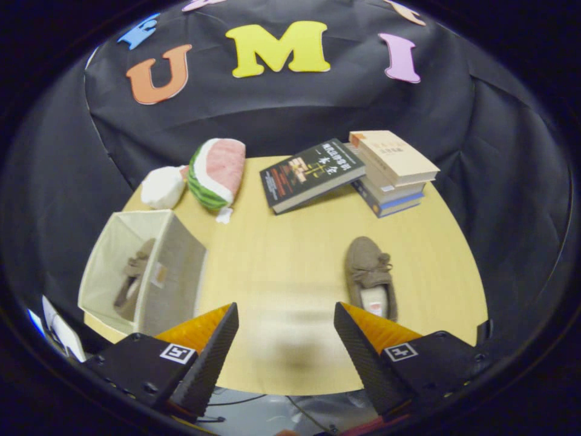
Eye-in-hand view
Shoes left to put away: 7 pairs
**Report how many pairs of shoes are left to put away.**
7 pairs

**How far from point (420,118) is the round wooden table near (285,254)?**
0.867 m or so.

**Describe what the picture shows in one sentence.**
A two-jawed gripper faces a light wooden table holding a brown shoe, a fabric box with another shoe inside, a watermelon-slice plush and some books, with colourful letters on a black cloth behind.

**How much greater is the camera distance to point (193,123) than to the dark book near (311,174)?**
Looks like 0.175 m.

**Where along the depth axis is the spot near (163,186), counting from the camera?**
Its depth is about 0.486 m.

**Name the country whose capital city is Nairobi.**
Kenya

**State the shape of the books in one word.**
Rectangular

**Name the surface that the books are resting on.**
A light wooden table

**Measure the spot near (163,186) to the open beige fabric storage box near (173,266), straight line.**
Looks like 0.336 m.

